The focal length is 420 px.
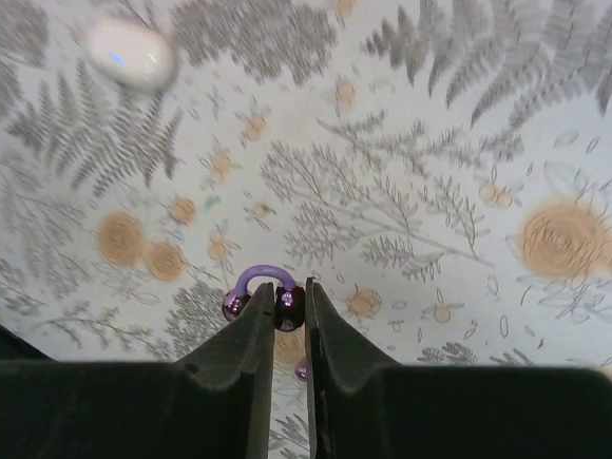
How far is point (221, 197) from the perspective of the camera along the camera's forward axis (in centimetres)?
28.4

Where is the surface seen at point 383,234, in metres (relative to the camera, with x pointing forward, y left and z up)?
(0.258, -0.048, -0.003)

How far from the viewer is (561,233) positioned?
23.5cm

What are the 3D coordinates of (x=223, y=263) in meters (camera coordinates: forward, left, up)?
(0.283, 0.057, -0.023)

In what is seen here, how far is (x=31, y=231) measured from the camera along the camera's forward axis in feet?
1.060

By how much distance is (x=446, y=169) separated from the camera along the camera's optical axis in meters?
0.249

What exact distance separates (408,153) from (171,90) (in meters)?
0.170

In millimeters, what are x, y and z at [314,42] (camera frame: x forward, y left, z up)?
(268, -6, 120)

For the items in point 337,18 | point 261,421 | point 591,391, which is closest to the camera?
point 591,391

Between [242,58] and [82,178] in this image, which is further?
[82,178]

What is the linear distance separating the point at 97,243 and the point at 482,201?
0.270 m

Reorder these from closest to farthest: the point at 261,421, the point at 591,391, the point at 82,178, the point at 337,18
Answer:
the point at 591,391 → the point at 261,421 → the point at 337,18 → the point at 82,178

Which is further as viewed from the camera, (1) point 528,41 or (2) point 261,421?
(1) point 528,41

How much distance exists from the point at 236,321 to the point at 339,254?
0.165 metres

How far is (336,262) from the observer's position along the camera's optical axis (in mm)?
265

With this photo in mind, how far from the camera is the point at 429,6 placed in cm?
25.1

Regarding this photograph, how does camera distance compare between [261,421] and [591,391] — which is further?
[261,421]

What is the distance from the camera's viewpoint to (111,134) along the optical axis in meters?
0.305

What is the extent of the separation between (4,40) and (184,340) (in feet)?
0.924

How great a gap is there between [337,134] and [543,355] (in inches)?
7.01

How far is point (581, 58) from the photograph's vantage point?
0.232 meters

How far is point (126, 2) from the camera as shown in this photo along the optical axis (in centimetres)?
30.1
